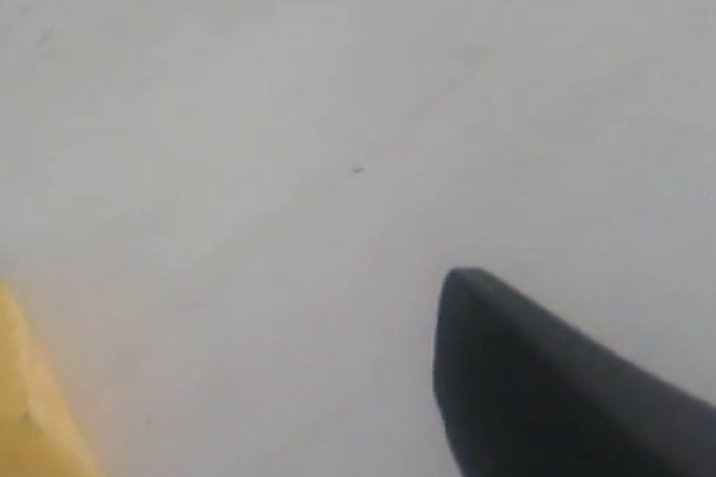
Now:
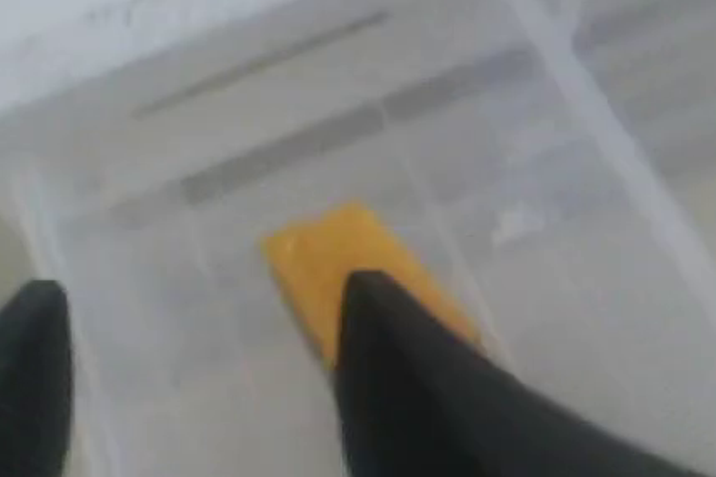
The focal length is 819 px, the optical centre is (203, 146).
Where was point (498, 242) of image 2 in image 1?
out of view
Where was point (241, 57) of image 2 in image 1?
out of view
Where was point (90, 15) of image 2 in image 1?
out of view
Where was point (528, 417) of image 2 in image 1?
on the gripper
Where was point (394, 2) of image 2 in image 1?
out of view
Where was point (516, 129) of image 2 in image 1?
out of view
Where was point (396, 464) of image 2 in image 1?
on the gripper
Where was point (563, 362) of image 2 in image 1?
out of view
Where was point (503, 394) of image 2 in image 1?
on the gripper
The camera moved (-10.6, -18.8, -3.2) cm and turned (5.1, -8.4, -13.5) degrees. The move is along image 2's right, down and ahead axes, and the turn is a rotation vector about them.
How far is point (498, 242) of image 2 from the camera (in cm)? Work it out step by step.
Same point in image 1: out of view, so can't triangulate
Depth ≈ 36.9 cm
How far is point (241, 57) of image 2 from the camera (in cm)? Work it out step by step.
Same point in image 1: out of view, so can't triangulate
Depth ≈ 19.2 cm
